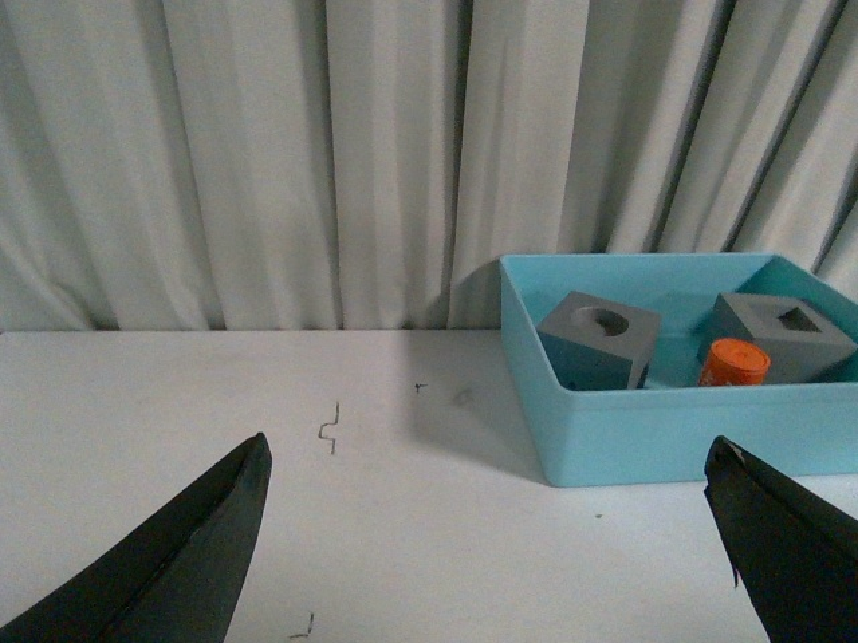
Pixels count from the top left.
Q: How far apart are the jaw tips and the blue box at 650,434? Give it in meters. A rough figure will do.
A: 0.33
Q: Should the jaws be shifted right to match up with the orange cylinder at 738,362?
A: Yes
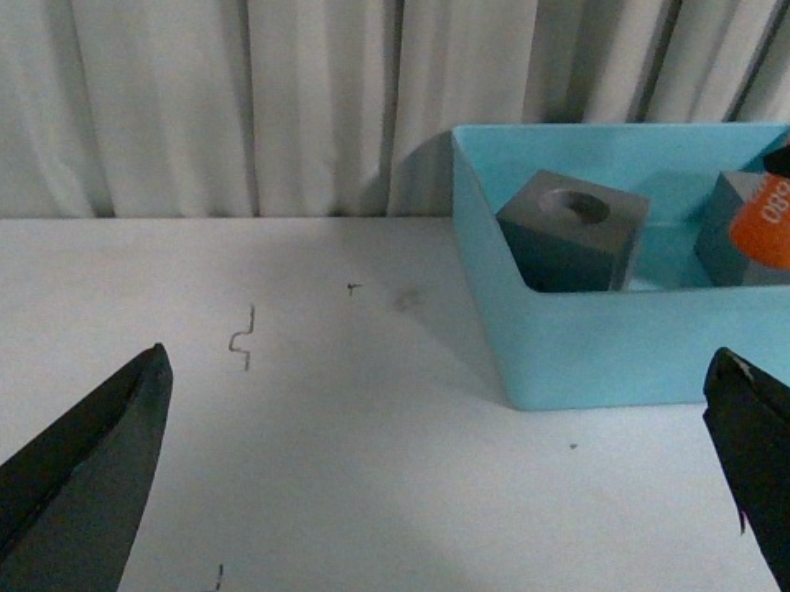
Q: How far apart are the jaw tips and the orange cylinder at 787,216? Give it in meters. A rough figure will do.
A: 0.42
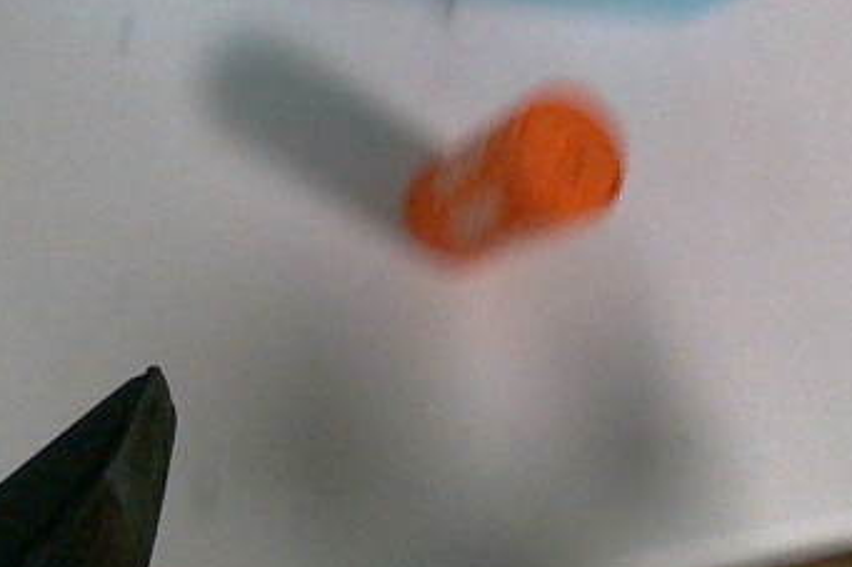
Q: How far apart are the jaw tips and the orange cylinder at 538,173? Give it in meters. A rough figure will do.
A: 0.20
